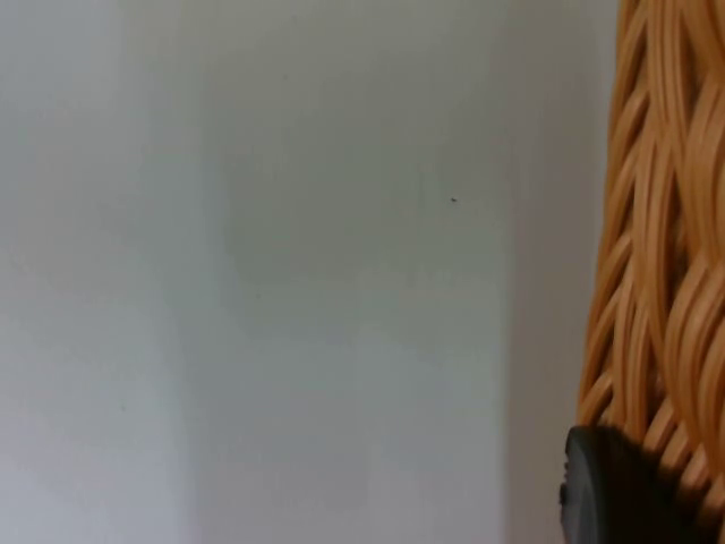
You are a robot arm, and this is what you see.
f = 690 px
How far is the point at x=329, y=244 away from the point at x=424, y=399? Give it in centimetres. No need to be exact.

approx. 6 centimetres

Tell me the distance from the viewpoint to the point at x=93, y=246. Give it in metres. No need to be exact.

approx. 0.16 metres

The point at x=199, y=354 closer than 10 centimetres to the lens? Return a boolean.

false

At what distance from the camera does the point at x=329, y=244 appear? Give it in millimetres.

approx. 184 millimetres

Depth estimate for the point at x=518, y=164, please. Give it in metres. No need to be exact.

approx. 0.20 metres

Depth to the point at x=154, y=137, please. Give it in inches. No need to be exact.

approx. 6 inches

